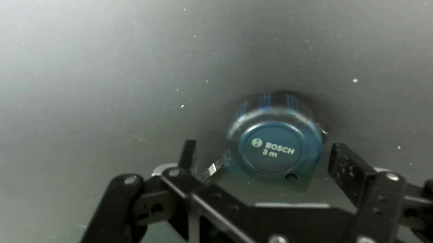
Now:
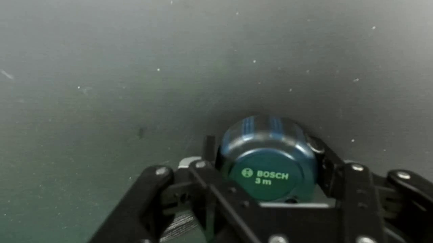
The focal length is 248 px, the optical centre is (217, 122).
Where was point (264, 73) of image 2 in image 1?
[258, 188]
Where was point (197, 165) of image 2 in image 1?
on the gripper
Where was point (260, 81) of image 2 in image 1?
[257, 193]
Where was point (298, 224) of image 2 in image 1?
on the gripper
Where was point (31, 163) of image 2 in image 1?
out of view
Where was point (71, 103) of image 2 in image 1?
hidden
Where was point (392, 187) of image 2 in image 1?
on the gripper
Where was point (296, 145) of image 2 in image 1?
moved
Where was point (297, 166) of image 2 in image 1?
moved
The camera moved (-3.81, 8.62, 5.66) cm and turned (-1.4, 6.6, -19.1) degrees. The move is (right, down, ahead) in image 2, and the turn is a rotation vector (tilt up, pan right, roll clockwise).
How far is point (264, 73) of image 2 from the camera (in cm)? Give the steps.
Match in image 1: (258, 188)
Lens distortion: small
Without the rotation = (258, 188) rotated by (1.4, -6.6, 19.1) degrees = (207, 186)
Shift in y = 186 - 73 = 113 px
Pixels from centre = 186 - 122 = 64 px
Depth = (focal length * move down - pixels from centre * move ahead) / shift = (248 * 8.62 - 64 * 5.66) / 113 = (2137.76 - 362.24) / 113 = 1775.52 / 113 = 15.7 cm
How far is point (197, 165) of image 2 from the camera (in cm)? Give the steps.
Match in image 1: it moves with the camera, so can't triangulate
Estimated depth: about 12.1 cm
